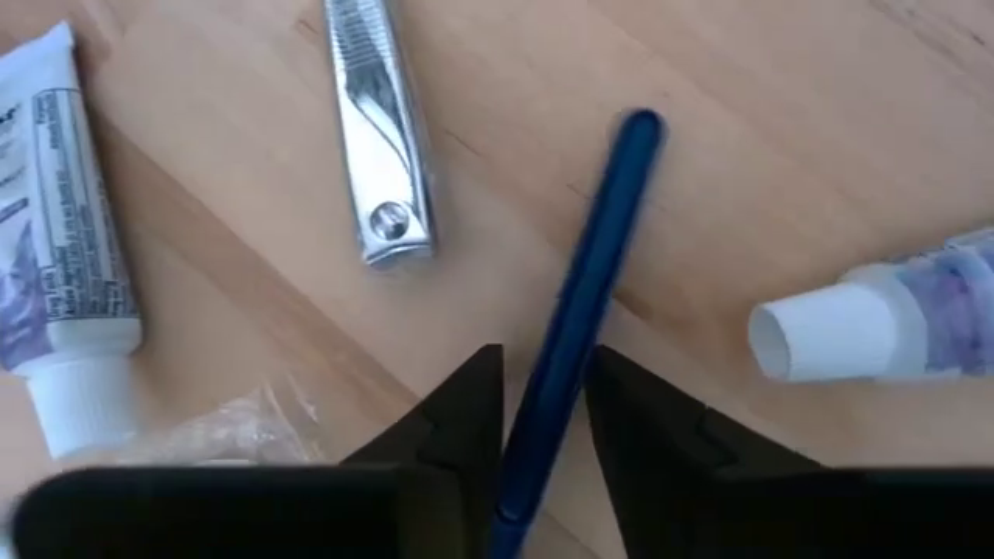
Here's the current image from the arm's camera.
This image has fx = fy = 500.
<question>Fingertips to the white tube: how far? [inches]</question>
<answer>2.3 in</answer>
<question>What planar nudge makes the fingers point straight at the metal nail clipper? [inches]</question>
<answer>Left: 1.4 in, up: 2.0 in</answer>
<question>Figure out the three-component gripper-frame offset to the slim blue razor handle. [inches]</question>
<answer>Right: 0.2 in, up: 0.6 in, back: 0.2 in</answer>
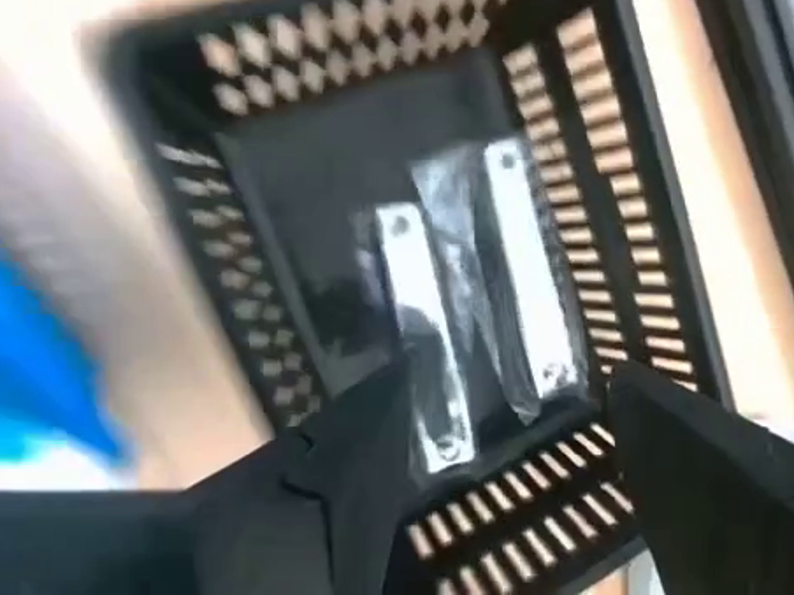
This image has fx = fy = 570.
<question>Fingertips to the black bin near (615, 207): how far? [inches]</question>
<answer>2.9 in</answer>
